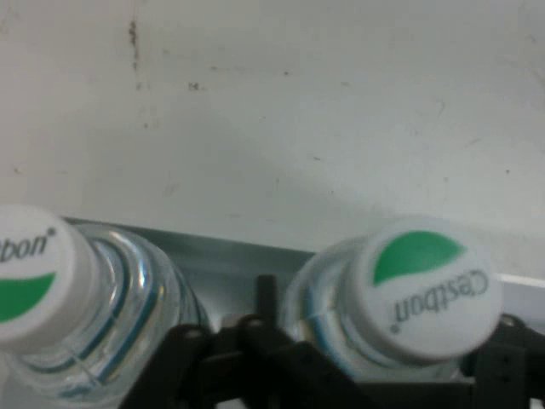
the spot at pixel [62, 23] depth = 36.4 centimeters
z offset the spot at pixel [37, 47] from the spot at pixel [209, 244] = 10.6 centimeters
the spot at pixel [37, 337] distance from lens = 11.6 centimeters
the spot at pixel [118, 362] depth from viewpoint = 14.9 centimeters
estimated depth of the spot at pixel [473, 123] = 33.7 centimeters
